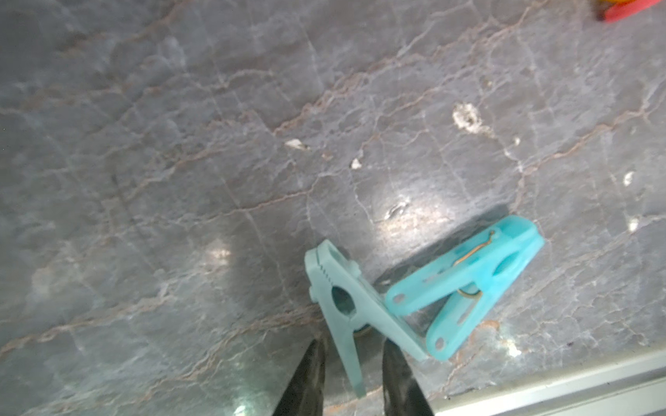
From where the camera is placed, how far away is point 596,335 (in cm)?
11.5

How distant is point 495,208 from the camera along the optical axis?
0.090 m

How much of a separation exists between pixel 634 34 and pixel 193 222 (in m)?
0.152

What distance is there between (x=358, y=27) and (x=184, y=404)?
0.420 ft

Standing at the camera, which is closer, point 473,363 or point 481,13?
point 481,13

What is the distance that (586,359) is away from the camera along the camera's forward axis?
0.390 ft

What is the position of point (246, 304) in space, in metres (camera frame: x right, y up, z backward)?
(-0.028, -0.029, -0.088)

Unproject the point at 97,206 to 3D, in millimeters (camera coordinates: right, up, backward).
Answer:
(-64, 1, -75)

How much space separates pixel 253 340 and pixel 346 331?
0.033 metres

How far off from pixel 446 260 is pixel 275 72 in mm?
78

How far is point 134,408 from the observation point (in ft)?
0.309

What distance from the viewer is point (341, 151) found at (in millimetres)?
78

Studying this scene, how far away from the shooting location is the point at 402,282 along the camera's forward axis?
9.2 centimetres

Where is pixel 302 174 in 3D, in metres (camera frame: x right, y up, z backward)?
(-0.009, 0.010, -0.079)

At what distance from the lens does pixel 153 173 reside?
0.074m

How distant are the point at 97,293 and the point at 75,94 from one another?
5.2cm

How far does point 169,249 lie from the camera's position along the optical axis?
80 mm

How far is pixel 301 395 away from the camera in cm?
6.9

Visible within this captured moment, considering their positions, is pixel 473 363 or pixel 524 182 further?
pixel 473 363

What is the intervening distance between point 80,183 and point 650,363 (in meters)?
0.248

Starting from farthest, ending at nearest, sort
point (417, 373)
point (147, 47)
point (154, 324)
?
point (417, 373)
point (154, 324)
point (147, 47)

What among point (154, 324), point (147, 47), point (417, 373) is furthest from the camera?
point (417, 373)

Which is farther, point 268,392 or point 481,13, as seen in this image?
point 268,392
